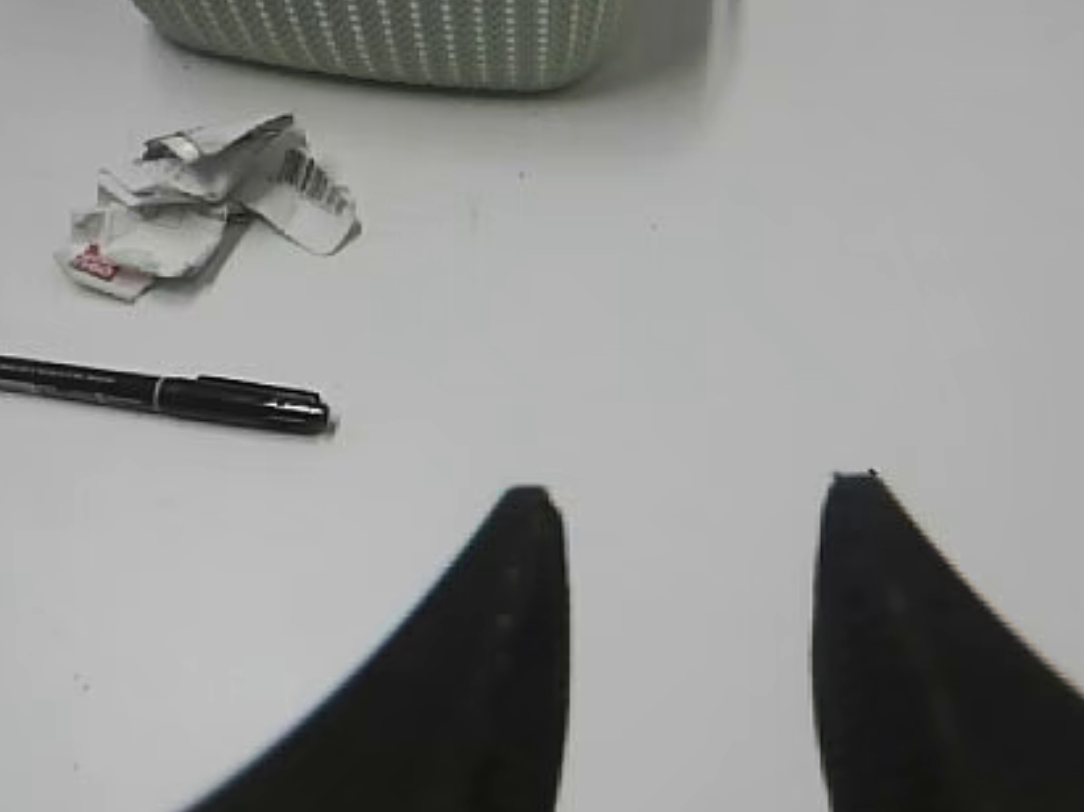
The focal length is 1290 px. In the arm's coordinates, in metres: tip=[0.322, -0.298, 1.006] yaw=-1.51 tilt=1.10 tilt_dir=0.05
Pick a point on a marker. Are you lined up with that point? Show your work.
Marker: at (101, 383)
Going straight down, the gripper lands: below the picture
Offset right in the picture: about -0.166 m
Offset up in the picture: about 0.168 m
Picture right, in the arm's axes = (cos(yaw), sin(yaw)) = (cos(-1.51), sin(-1.51)) = (0.061, -0.998)
Picture up, in the arm's axes = (-sin(yaw), cos(yaw)) = (0.998, 0.061)
Move = offset right * picture right + offset up * picture up = -0.166 * (0.061, -0.998) + 0.168 * (0.998, 0.061) = (0.158, 0.176) m
New position = tip + move = (0.322, -0.298) + (0.158, 0.176) = (0.480, -0.122) m
Distance to move = sqrt(0.158^2 + 0.176^2) = 0.237 m
Lined up (within 0.02 m)? 0.237 >= 0.02, so no
